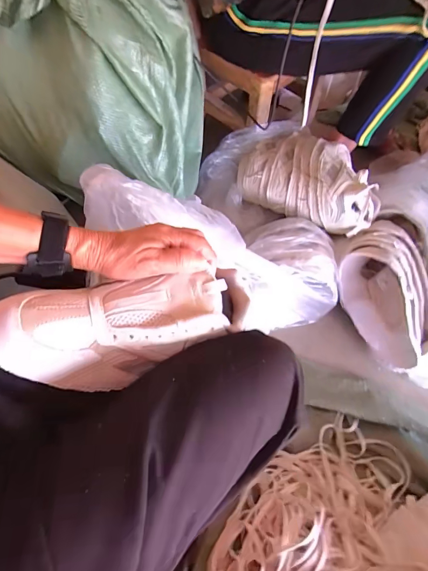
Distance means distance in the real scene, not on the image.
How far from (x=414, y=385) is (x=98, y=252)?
63.1cm

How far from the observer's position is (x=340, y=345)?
0.69 meters

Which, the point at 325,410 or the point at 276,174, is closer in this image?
the point at 325,410

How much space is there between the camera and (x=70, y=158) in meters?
0.67

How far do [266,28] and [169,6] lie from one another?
19.7 cm

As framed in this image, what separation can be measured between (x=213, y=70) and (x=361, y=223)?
1.696 feet

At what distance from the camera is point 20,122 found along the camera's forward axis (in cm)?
65.6

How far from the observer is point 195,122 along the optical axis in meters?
0.79

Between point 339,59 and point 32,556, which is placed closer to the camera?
point 32,556

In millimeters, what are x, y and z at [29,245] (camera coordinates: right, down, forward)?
(-161, -35, 293)

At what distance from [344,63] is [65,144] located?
55.8 centimetres

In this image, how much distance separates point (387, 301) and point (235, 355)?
0.50m

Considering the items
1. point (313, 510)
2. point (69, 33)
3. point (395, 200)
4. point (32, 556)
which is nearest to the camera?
point (32, 556)

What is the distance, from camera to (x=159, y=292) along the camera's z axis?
313mm

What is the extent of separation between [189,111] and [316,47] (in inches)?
11.44

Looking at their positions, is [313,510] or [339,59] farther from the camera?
[339,59]

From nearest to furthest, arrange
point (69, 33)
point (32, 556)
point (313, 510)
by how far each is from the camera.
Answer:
point (32, 556) → point (313, 510) → point (69, 33)

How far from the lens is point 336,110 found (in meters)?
1.00

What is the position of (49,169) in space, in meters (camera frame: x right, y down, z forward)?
(-0.346, -0.244, 0.703)

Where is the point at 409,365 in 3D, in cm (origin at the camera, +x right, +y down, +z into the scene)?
(35.8, 14.7, 61.3)

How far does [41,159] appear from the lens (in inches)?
27.21

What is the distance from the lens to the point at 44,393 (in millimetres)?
285

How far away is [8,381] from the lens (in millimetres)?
275
